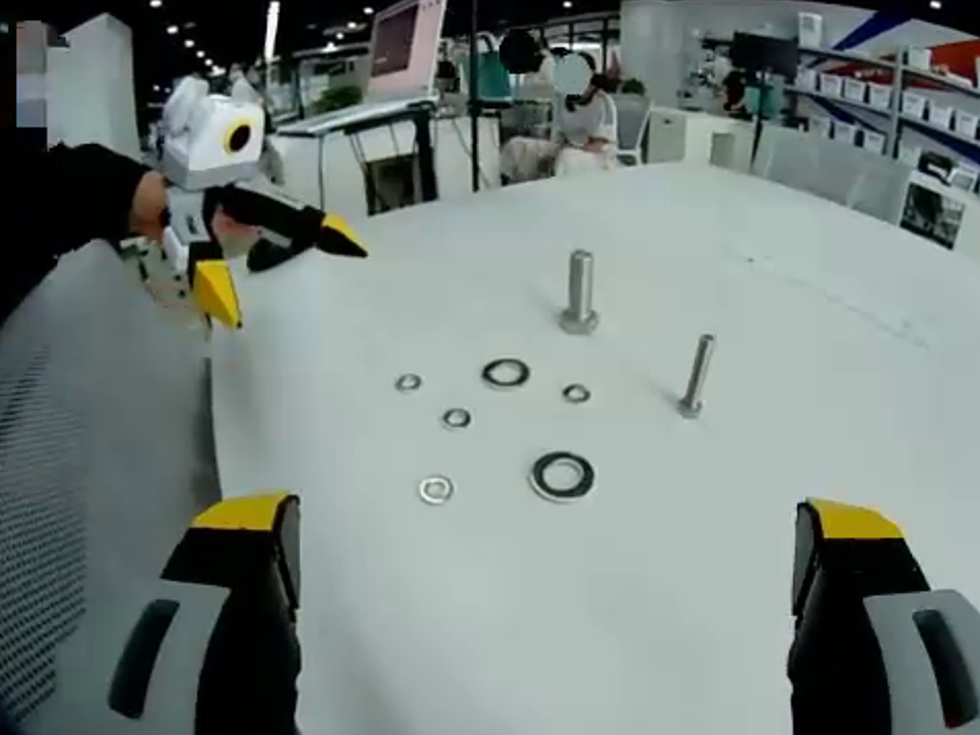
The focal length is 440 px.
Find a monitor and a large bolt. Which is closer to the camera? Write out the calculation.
Monitor: pixel (405, 29), depth ≈ 77.5 cm
Large bolt: pixel (580, 319), depth ≈ 36.1 cm
Depths: 36.1 < 77.5
Closer to the camera: large bolt
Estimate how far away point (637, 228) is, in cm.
59.7
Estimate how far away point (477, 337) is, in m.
0.358
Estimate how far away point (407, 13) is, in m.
0.764
